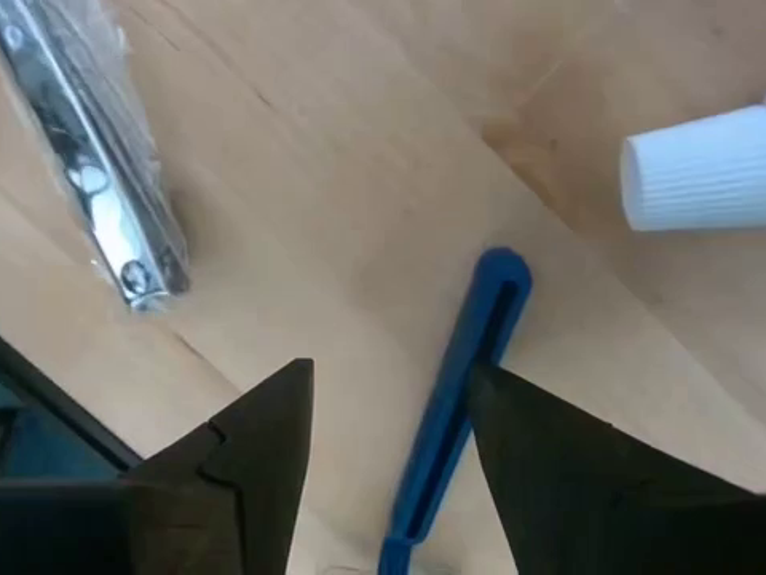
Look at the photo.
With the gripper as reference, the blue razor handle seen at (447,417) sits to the right.
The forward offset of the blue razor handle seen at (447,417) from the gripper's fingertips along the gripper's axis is 1.1 centimetres.
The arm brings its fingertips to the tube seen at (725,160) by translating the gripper 4.4 centimetres right, 4.7 centimetres up and 1.7 centimetres back.
